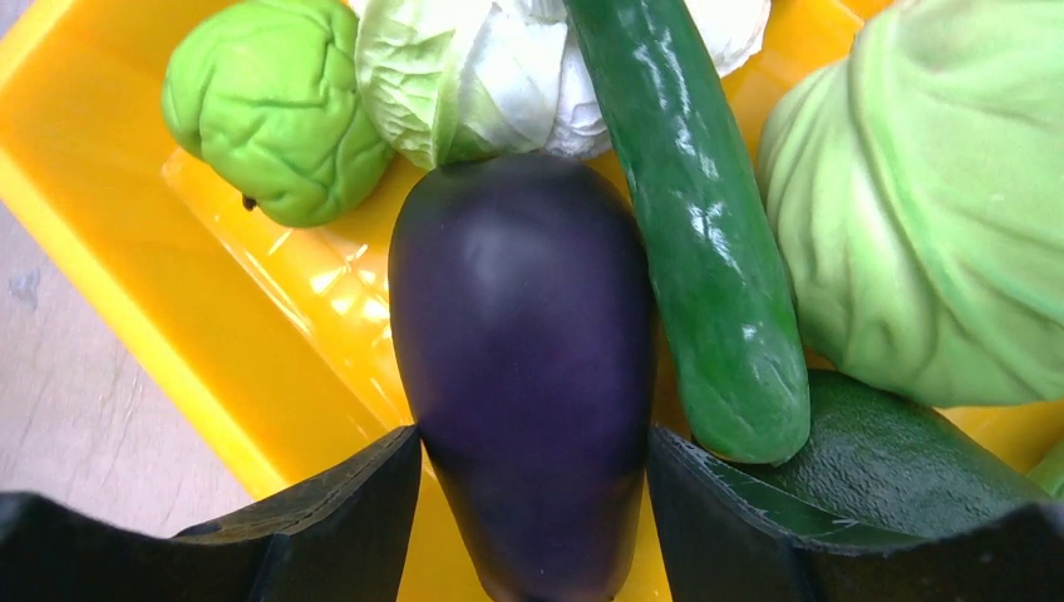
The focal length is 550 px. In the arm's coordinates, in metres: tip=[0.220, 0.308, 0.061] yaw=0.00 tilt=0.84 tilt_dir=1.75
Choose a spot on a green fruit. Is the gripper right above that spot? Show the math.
Green fruit: pixel (270, 113)
Where the gripper would land: (533, 441)
Gap right in the picture ~ -0.069 m
Gap up in the picture ~ 0.089 m
Picture right, in the arm's axes = (cos(yaw), sin(yaw)) = (cos(0.00), sin(0.00)) = (1.000, 0.000)
Picture up, in the arm's axes = (-sin(yaw), cos(yaw)) = (0.000, 1.000)
Move = gap right * picture right + gap up * picture up = -0.069 * (1.000, 0.000) + 0.089 * (0.000, 1.000) = (-0.069, 0.089) m
Goal = tip + move = (0.220, 0.308) + (-0.069, 0.089) = (0.151, 0.397) m
Length of the move = sqrt((-0.069)**2 + 0.089**2) = 0.113 m
Lined up (within 0.02 m)? 0.113 >= 0.02, so no
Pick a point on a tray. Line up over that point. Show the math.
Tray: pixel (138, 289)
Where the gripper would land: (533, 441)
Gap right in the picture ~ -0.116 m
Gap up in the picture ~ 0.043 m
Picture right, in the arm's axes = (cos(yaw), sin(yaw)) = (cos(0.00), sin(0.00)) = (1.000, 0.000)
Picture up, in the arm's axes = (-sin(yaw), cos(yaw)) = (0.000, 1.000)
Move = gap right * picture right + gap up * picture up = -0.116 * (1.000, 0.000) + 0.043 * (0.000, 1.000) = (-0.116, 0.043) m
Goal = tip + move = (0.220, 0.308) + (-0.116, 0.043) = (0.104, 0.351) m
Length of the move = sqrt((-0.116)**2 + 0.043**2) = 0.124 m
Lined up to begin with (within 0.02 m)? 0.124 >= 0.02, so no
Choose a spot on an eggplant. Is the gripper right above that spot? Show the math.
Eggplant: pixel (521, 340)
Where the gripper would land: (533, 441)
Gap right in the picture ~ 0.003 m
Gap up in the picture ~ 0.026 m
Picture right, in the arm's axes = (cos(yaw), sin(yaw)) = (cos(0.00), sin(0.00)) = (1.000, 0.000)
Picture up, in the arm's axes = (-sin(yaw), cos(yaw)) = (0.000, 1.000)
Move = gap right * picture right + gap up * picture up = 0.003 * (1.000, 0.000) + 0.026 * (0.000, 1.000) = (0.003, 0.026) m
Goal = tip + move = (0.220, 0.308) + (0.003, 0.026) = (0.223, 0.334) m
Length of the move = sqrt(0.003**2 + 0.026**2) = 0.026 m
Lined up (within 0.02 m)? 0.026 >= 0.02, so no
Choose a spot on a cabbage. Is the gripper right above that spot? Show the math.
Cabbage: pixel (941, 202)
Where the gripper would land: (533, 441)
Gap right in the picture ~ 0.088 m
Gap up in the picture ~ 0.052 m
Picture right, in the arm's axes = (cos(yaw), sin(yaw)) = (cos(0.00), sin(0.00)) = (1.000, 0.000)
Picture up, in the arm's axes = (-sin(yaw), cos(yaw)) = (0.000, 1.000)
Move = gap right * picture right + gap up * picture up = 0.088 * (1.000, 0.000) + 0.052 * (0.000, 1.000) = (0.088, 0.052) m
Goal = tip + move = (0.220, 0.308) + (0.088, 0.052) = (0.308, 0.360) m
Length of the move = sqrt(0.088**2 + 0.052**2) = 0.102 m
Lined up (within 0.02 m)? 0.102 >= 0.02, so no
